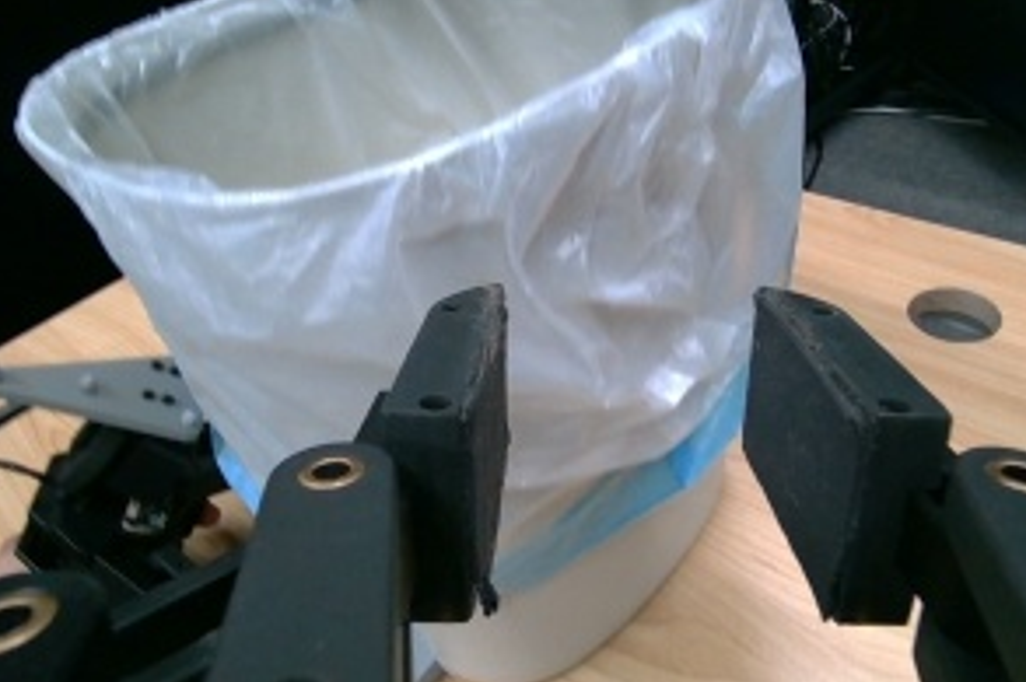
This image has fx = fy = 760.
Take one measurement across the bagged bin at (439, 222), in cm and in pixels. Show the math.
Actual span ~ 19.2 cm
Edges: (214, 425), (800, 68)
Span in the image = sqrt((800 - 214)**2 + (425 - 68)**2) = 686 px
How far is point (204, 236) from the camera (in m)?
0.153
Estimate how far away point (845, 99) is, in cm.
183.6
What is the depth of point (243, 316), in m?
0.158
